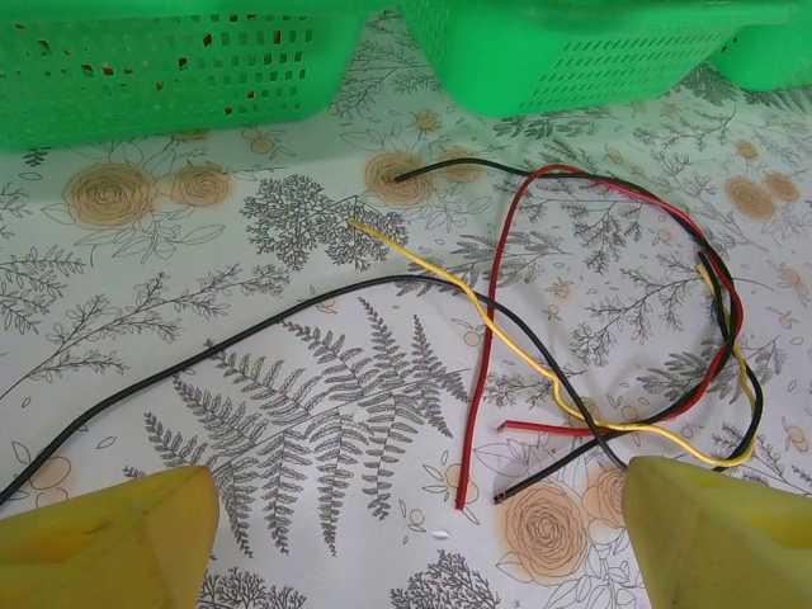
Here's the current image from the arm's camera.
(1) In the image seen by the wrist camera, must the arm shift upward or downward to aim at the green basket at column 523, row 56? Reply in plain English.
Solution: As shown by the wrist cam, the gripper reaches the green basket at column 523, row 56 in aim by moving up.
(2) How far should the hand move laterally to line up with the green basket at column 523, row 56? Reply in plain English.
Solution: The left/right displacement of the green basket at column 523, row 56 relative to the tool tip is 0.059 m to the right.
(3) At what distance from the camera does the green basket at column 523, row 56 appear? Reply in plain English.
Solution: Looking through the camera, the green basket at column 523, row 56 is about 0.266 m away.
